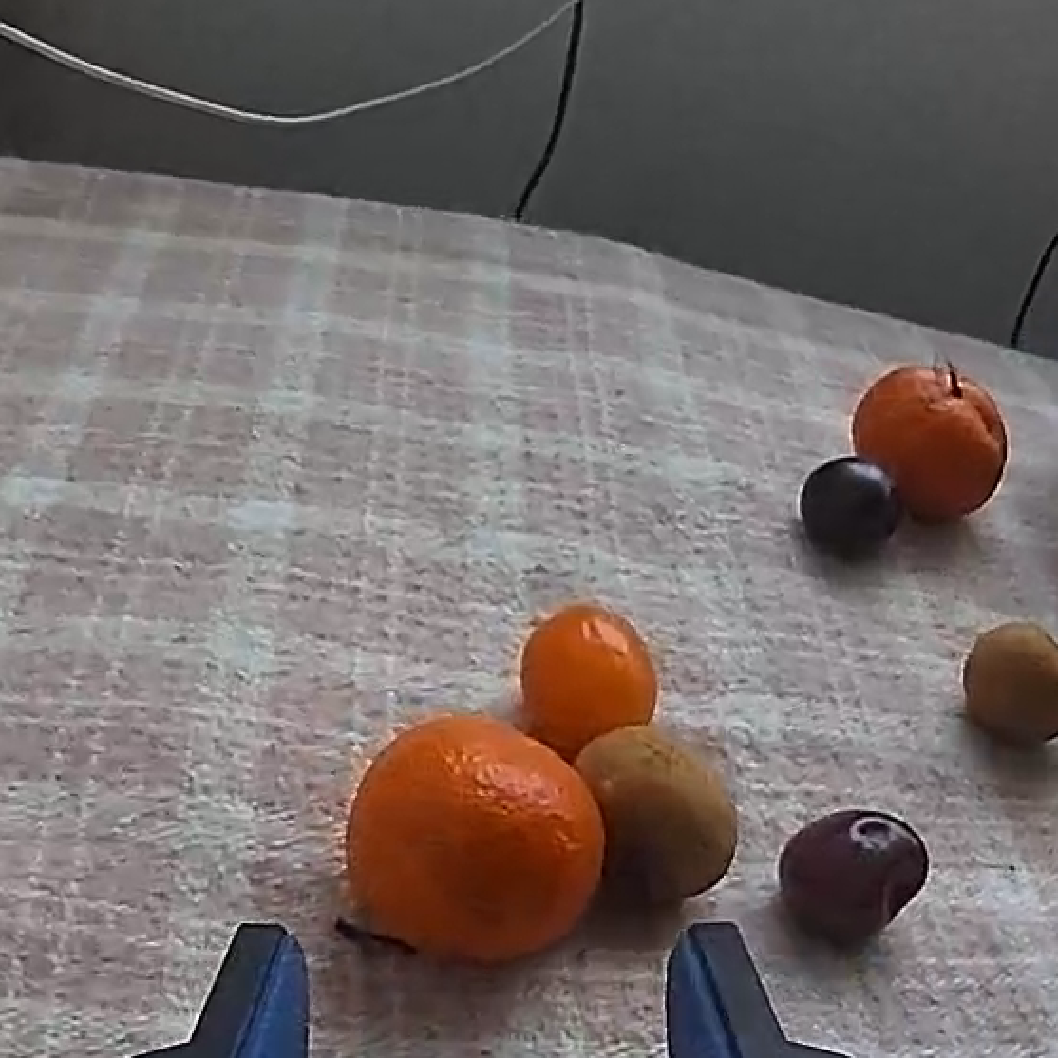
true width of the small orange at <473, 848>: 3.6 cm
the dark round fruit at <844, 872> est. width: 2.3 cm
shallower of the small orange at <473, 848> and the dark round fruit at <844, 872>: the small orange
